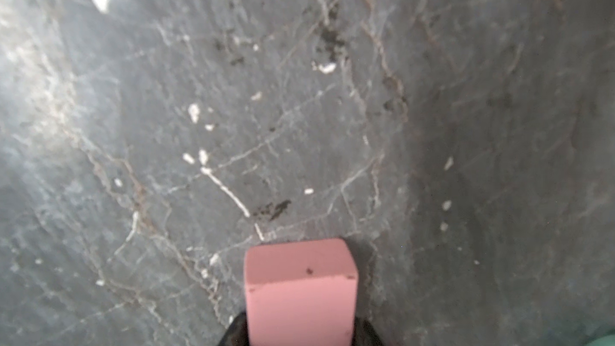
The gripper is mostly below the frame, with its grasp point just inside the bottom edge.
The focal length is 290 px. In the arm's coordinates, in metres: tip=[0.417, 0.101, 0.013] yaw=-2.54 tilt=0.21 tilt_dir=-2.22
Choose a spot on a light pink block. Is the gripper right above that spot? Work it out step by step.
Light pink block: pixel (300, 296)
Going straight down, the gripper lands at: (307, 330)
Offset right in the image ≈ -0.004 m
Offset up in the image ≈ 0.024 m
Image right, in the arm's axes = (cos(yaw), sin(yaw)) = (cos(-2.54), sin(-2.54)) = (-0.824, -0.566)
Image up, in the arm's axes = (-sin(yaw), cos(yaw)) = (0.566, -0.824)
Move = offset right × image right + offset up × image up = -0.004 × (-0.824, -0.566) + 0.024 × (0.566, -0.824) = (0.017, -0.018) m
Goal = tip + move = (0.417, 0.101) + (0.017, -0.018) = (0.434, 0.083) m
Length of the move = √(0.017² + (-0.018)²) = 0.025 m
Lined up (within 0.02 m)? 0.025 ≥ 0.02, so no
